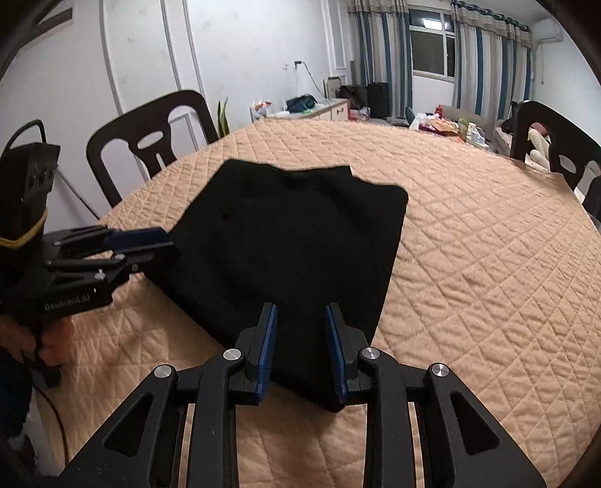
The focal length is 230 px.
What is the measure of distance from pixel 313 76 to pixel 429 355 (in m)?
3.144

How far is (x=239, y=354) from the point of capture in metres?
0.077

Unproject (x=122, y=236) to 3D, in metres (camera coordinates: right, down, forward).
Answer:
(-0.151, -0.014, 0.157)

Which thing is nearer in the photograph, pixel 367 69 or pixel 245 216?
pixel 245 216

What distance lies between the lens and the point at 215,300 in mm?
147

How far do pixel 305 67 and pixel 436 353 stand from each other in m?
2.992

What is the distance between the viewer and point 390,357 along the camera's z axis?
0.073 meters

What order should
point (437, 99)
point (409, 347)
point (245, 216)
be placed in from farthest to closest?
1. point (437, 99)
2. point (245, 216)
3. point (409, 347)

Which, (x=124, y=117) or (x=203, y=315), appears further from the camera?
(x=124, y=117)

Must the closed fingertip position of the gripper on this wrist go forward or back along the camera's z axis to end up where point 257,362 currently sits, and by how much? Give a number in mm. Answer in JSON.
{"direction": "back", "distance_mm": 55}

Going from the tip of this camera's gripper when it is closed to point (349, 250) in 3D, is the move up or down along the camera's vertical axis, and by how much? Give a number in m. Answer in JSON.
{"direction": "up", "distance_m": 0.038}

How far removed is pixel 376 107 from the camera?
3010 mm

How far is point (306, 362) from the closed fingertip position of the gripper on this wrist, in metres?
0.027

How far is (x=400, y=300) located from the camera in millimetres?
150

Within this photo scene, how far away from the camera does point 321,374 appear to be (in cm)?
11.0

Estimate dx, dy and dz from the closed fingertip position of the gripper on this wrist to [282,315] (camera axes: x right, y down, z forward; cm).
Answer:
(-1.0, 0.1, 0.4)

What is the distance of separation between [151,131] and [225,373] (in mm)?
710

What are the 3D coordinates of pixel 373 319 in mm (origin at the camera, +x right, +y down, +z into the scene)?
(44, 39, 126)

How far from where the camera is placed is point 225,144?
0.464 m

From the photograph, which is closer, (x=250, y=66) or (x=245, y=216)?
(x=245, y=216)

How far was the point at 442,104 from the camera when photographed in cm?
263.5

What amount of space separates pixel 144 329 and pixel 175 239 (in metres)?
0.086

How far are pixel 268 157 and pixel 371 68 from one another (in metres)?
4.081

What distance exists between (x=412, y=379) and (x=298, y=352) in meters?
0.067

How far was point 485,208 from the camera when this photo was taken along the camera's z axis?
20.7 centimetres

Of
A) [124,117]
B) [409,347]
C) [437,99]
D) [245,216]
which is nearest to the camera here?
[409,347]

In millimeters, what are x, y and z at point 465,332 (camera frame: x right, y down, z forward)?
(115, 55, 121)
